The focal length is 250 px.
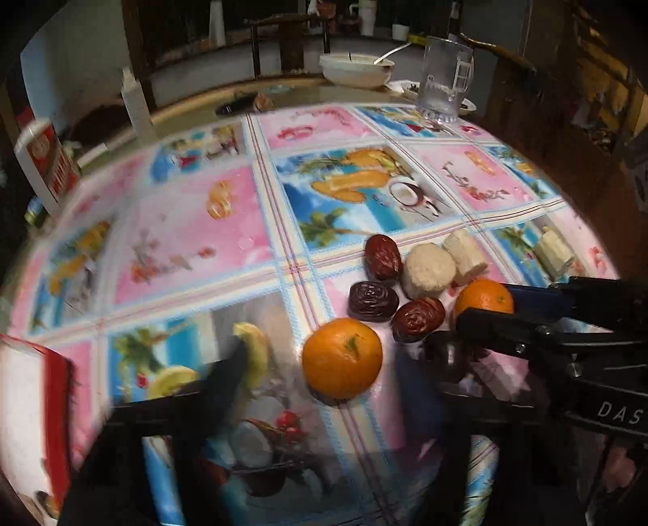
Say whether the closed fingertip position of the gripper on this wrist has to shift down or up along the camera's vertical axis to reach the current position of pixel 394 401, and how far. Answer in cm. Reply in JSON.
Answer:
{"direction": "down", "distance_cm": 2.8}

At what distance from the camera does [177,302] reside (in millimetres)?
136

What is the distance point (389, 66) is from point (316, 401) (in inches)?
24.25

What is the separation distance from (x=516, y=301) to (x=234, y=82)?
0.861 metres

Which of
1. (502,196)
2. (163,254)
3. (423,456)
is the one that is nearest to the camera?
(423,456)

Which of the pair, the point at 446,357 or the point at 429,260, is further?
the point at 429,260

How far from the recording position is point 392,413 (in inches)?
4.11

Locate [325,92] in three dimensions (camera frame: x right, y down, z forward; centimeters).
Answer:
(0.7, -35.0, 39.0)

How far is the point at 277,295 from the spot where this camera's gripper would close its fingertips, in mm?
35

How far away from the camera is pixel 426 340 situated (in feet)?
0.367

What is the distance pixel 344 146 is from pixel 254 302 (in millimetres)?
195

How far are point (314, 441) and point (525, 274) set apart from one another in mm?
190

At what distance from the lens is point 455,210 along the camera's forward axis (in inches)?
7.35

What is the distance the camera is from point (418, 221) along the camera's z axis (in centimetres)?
17.8

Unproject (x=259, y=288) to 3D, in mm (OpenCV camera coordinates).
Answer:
(-36, 9, 143)

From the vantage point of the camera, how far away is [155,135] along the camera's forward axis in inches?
12.17

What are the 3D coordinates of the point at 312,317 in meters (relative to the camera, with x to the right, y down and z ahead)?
(-0.005, 0.024, 0.134)

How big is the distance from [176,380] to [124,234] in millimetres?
150

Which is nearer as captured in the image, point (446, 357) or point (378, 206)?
point (446, 357)

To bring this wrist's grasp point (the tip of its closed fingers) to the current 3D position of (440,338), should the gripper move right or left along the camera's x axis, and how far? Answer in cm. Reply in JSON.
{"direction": "right", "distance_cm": 5.7}

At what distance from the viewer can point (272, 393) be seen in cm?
11.0

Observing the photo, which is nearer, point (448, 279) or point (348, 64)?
point (448, 279)

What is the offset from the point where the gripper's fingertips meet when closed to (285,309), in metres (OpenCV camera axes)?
(-0.020, -0.015, 0.005)

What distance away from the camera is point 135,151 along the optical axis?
279 mm

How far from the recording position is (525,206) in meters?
0.201

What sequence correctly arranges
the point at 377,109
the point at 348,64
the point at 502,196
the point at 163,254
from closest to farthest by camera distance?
the point at 163,254
the point at 502,196
the point at 377,109
the point at 348,64

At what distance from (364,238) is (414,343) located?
78mm
